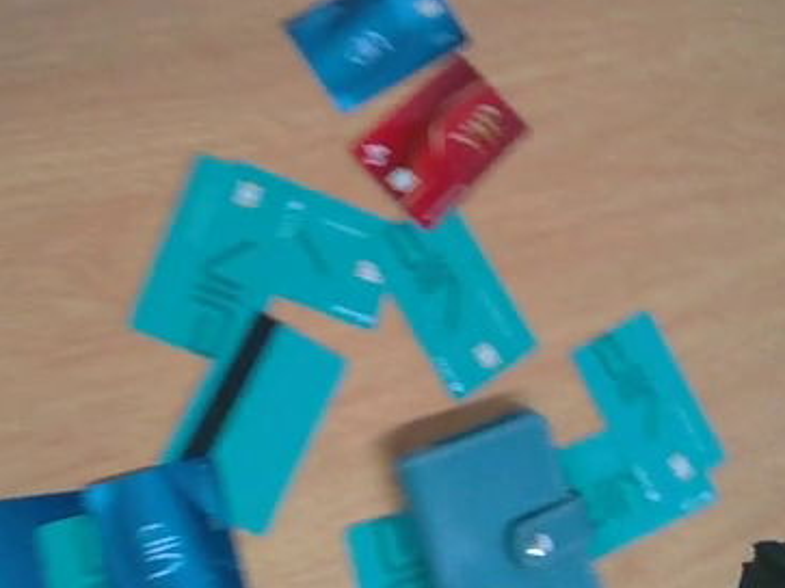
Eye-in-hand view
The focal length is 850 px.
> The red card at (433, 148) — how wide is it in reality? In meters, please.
0.052 meters
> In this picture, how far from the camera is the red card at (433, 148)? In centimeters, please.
41.4 centimeters
